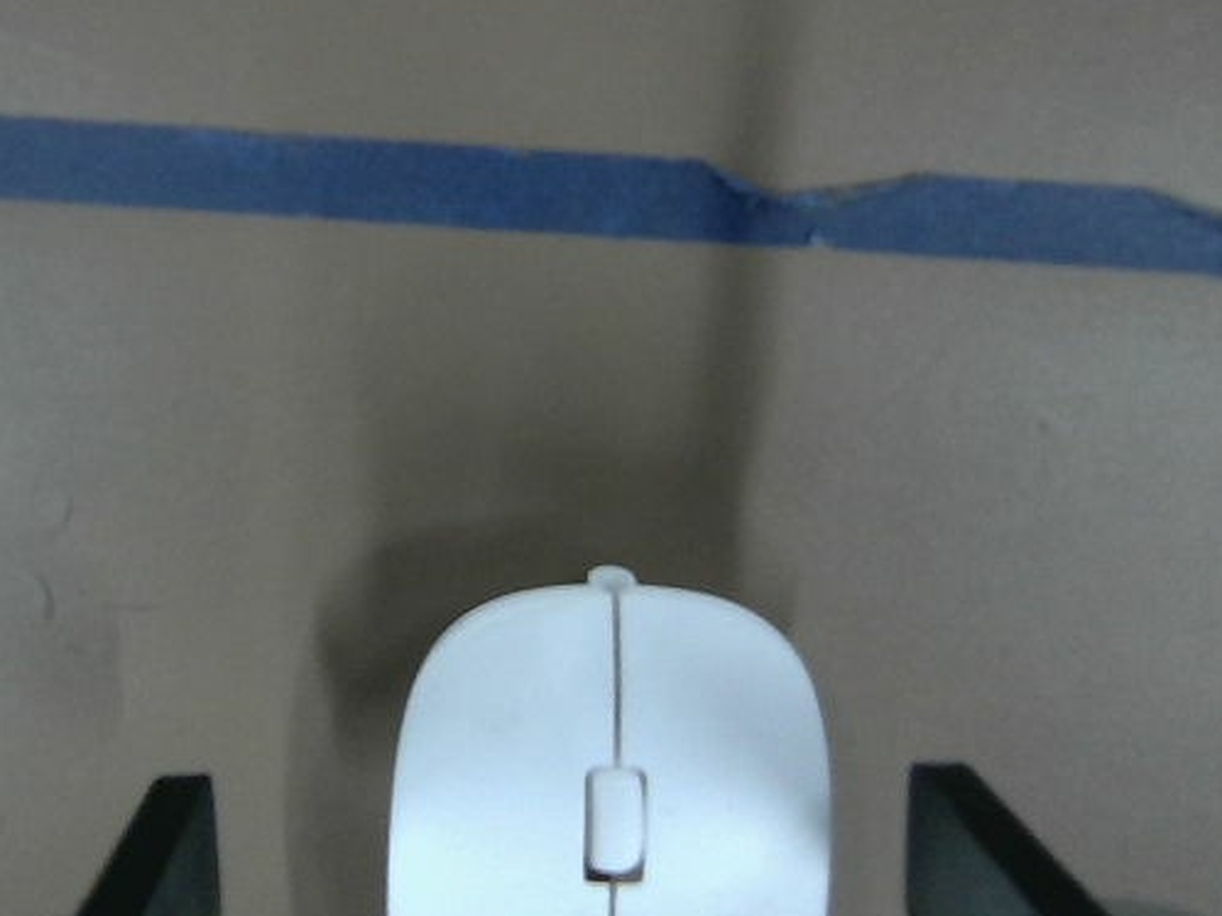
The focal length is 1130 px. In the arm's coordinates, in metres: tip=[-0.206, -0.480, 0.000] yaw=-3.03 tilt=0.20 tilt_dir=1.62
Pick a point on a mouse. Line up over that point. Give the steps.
Mouse: pixel (611, 743)
Where the gripper would land: (556, 802)
Offset right in the image ≈ 0.005 m
Offset up in the image ≈ 0.021 m
Image right, in the arm's axes = (cos(yaw), sin(yaw)) = (cos(-3.03), sin(-3.03)) = (-0.994, -0.111)
Image up, in the arm's axes = (-sin(yaw), cos(yaw)) = (0.111, -0.994)
Move = offset right × image right + offset up × image up = 0.005 × (-0.994, -0.111) + 0.021 × (0.111, -0.994) = (-0.003, -0.021) m
Target = tip + move = (-0.206, -0.480) + (-0.003, -0.021) = (-0.209, -0.501) m
Distance to move = √((-0.003)² + (-0.021)²) = 0.021 m
Lined up before the move (within 0.02 m)? 0.021 ≥ 0.02, so no
